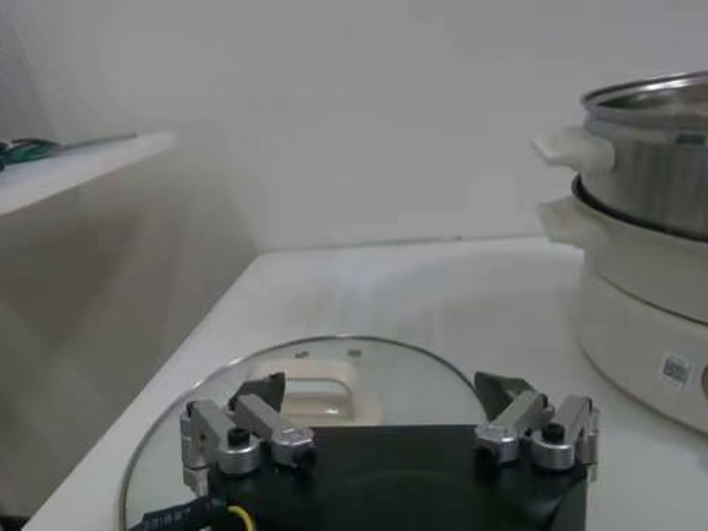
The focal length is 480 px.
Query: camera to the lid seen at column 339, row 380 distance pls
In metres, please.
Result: 0.340 m from the camera.
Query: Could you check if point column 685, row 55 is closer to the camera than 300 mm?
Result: no
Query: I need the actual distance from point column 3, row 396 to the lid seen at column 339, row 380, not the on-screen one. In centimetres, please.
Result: Somewhere around 102.2 cm.
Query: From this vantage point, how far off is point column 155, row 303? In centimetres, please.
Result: 85.5 cm, roughly.
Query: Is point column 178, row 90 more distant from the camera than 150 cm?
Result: no
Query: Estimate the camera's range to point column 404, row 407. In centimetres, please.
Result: It's roughly 39.5 cm from the lens.
